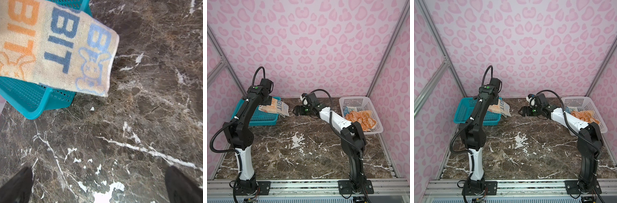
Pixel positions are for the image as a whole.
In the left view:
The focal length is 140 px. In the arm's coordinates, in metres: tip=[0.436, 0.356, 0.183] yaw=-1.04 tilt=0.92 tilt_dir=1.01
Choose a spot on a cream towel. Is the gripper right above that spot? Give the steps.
Cream towel: at (39, 42)
Spot straight below the gripper: (148, 155)
Gap right in the picture ≈ -0.116 m
Gap up in the picture ≈ 0.161 m
Picture right, in the arm's axes = (cos(yaw), sin(yaw)) = (cos(-1.04), sin(-1.04)) = (0.506, -0.862)
Picture up, in the arm's axes = (-sin(yaw), cos(yaw)) = (0.862, 0.506)
Move = gap right × picture right + gap up × picture up = -0.116 × (0.506, -0.862) + 0.161 × (0.862, 0.506) = (0.080, 0.181) m
Goal = tip + move = (0.436, 0.356) + (0.080, 0.181) = (0.516, 0.537) m
Distance to move = √(0.080² + 0.181²) = 0.198 m
Lined up (within 0.02 m)? 0.198 ≥ 0.02, so no
